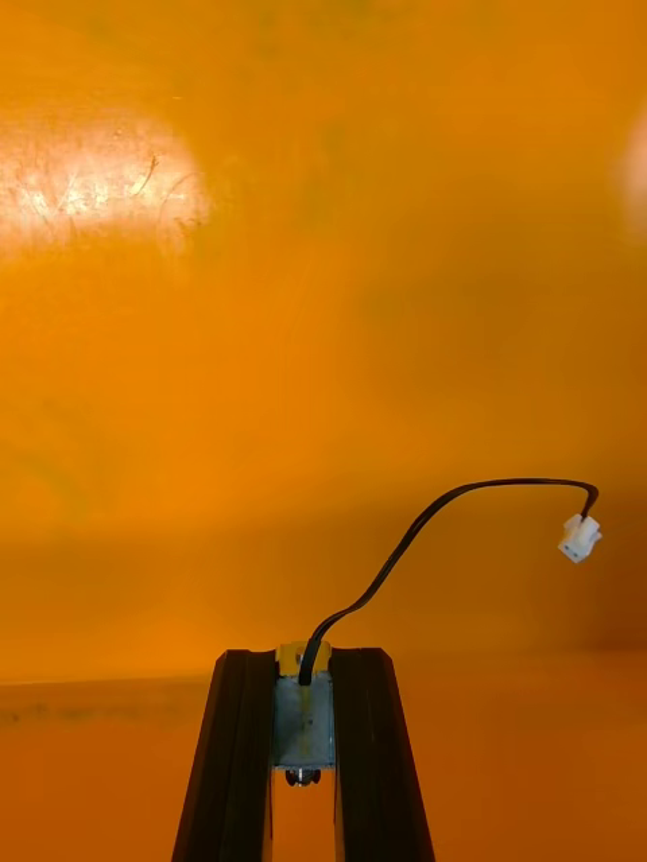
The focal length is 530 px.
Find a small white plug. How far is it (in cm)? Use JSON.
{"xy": [578, 540], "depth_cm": 15.9}
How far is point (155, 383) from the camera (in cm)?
14.0
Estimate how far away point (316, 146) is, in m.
0.123
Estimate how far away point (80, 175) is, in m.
0.123
